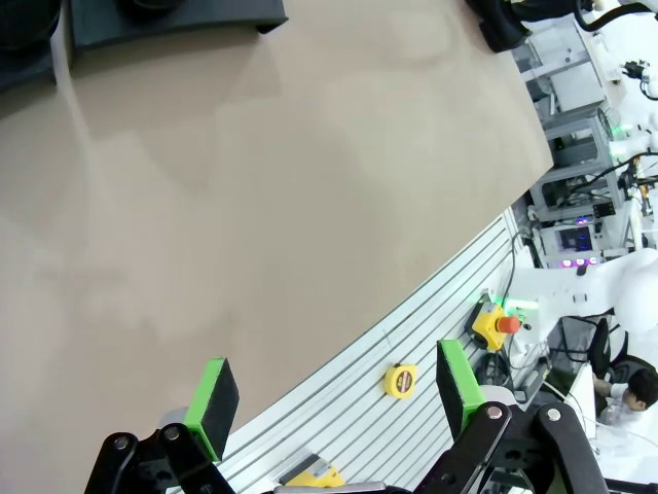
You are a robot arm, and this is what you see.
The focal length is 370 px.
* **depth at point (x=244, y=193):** 363 mm.
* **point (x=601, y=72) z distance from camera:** 1586 mm.
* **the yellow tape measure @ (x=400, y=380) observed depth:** 620 mm.
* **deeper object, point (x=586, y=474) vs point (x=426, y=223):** Point (x=426, y=223).
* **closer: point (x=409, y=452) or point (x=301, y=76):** Point (x=301, y=76).
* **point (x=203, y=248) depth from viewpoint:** 336 mm.
